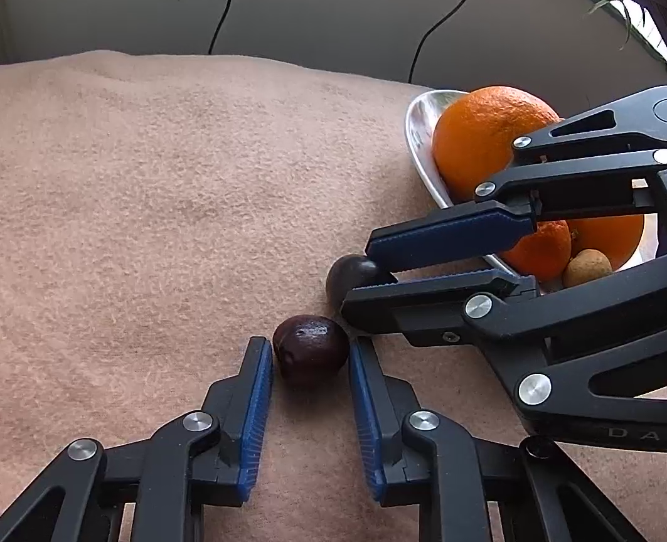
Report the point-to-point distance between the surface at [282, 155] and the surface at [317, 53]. 263 millimetres
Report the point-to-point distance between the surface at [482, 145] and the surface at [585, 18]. 515 millimetres
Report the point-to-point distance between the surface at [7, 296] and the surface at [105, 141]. 91 millimetres
